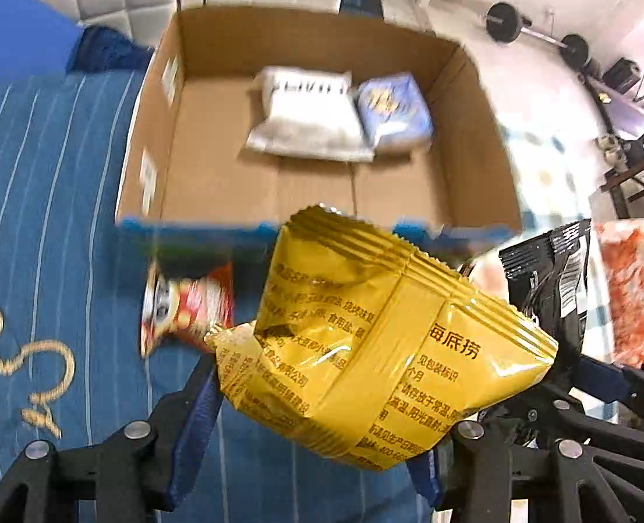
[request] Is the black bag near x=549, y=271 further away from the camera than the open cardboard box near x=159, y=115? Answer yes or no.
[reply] no
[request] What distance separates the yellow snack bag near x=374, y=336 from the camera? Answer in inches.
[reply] 3.2 inches.
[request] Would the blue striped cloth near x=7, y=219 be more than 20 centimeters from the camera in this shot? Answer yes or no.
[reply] yes
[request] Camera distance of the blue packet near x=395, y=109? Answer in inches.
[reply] Around 14.6 inches.
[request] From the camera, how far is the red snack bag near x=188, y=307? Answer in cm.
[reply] Somewhere near 30.3 centimeters.
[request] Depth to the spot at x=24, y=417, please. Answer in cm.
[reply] Roughly 24.2 centimeters.
